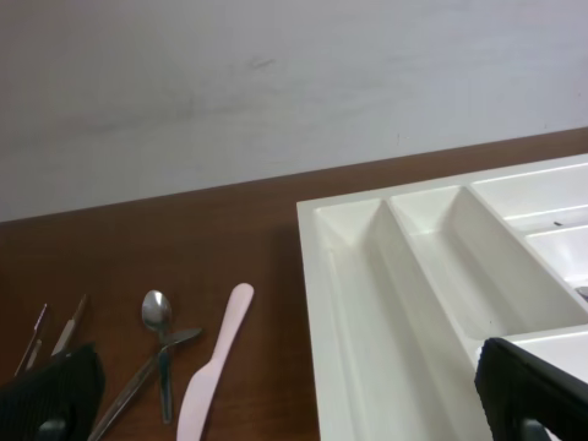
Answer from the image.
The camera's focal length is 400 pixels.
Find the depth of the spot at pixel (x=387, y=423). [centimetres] 25.5 centimetres or so.
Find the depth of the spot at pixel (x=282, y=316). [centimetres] 35.6 centimetres or so.
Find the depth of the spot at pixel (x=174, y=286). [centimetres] 42.2 centimetres or so.
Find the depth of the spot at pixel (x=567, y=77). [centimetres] 56.4 centimetres or so.
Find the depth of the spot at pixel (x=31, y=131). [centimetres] 59.0 centimetres or so.
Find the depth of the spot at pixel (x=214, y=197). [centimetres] 59.9 centimetres or so.
